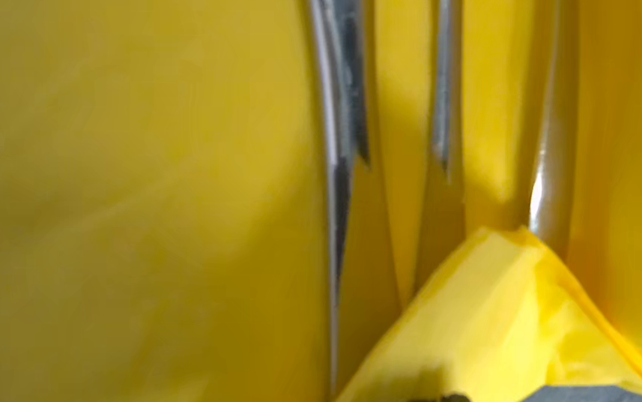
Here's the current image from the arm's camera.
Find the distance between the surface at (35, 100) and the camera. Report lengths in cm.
About 6.9 centimeters.

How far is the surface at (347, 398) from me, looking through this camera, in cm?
About 9.1 centimeters.

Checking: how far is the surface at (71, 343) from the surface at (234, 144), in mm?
About 33 millimeters.

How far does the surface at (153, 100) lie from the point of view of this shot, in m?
About 0.073 meters.

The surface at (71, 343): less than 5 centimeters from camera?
No.

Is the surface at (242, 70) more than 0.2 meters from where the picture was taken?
No.

